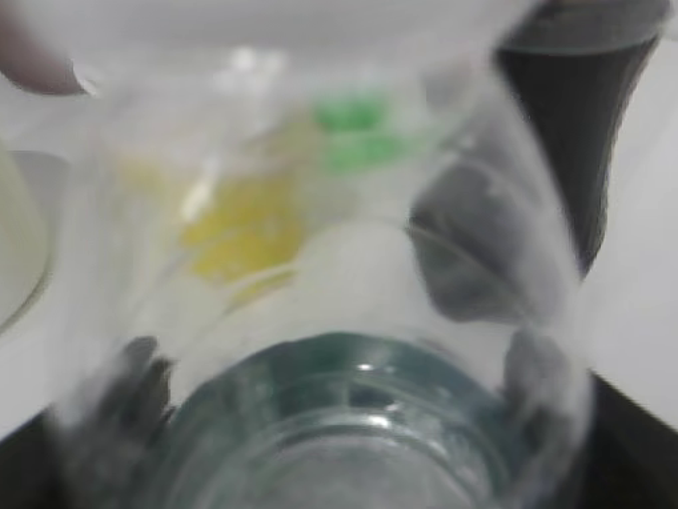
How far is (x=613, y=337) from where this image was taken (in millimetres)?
179

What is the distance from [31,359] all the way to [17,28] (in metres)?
0.166

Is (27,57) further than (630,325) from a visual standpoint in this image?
Yes

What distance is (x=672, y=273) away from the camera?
192 millimetres

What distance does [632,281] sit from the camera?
0.191 meters

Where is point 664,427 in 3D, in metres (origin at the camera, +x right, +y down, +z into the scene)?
(0.042, 0.022, 0.085)

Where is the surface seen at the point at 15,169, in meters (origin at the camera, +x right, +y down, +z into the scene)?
(-0.109, -0.029, 0.223)

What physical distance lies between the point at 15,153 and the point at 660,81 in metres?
0.270

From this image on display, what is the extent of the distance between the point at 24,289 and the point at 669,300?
201 millimetres

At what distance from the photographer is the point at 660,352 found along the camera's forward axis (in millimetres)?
175

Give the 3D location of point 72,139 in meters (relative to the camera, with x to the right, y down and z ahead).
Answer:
(-0.117, -0.051, 0.289)

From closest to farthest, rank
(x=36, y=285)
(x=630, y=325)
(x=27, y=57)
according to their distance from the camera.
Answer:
1. (x=630, y=325)
2. (x=36, y=285)
3. (x=27, y=57)

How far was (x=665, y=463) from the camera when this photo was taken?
3.00 inches

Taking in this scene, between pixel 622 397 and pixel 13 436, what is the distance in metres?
0.083

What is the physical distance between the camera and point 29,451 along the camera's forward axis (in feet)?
0.272

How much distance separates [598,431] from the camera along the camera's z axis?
84 mm

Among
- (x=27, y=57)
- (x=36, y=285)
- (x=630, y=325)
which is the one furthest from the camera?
(x=27, y=57)

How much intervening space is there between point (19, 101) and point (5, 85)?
18 millimetres

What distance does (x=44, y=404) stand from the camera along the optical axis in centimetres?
18.8

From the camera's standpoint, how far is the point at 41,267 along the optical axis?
0.230 m

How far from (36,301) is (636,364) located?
0.187 metres

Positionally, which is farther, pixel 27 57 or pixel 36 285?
pixel 27 57
